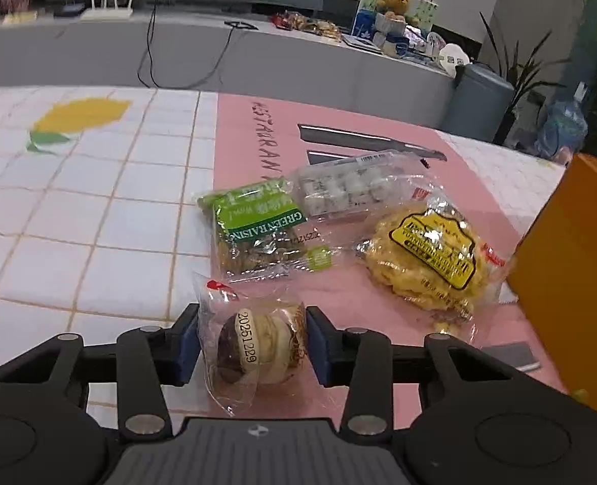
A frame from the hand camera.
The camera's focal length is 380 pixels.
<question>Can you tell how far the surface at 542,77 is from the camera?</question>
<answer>about 1.75 m</answer>
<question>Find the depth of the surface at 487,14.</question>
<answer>about 1.50 m</answer>
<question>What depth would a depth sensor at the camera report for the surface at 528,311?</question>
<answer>about 0.24 m</answer>
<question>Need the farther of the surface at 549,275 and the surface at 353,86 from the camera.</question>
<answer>the surface at 353,86</answer>
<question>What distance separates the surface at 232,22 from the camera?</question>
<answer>about 1.24 m</answer>
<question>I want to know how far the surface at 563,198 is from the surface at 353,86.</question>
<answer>about 1.33 m</answer>
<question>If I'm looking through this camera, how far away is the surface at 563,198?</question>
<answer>about 0.21 m</answer>
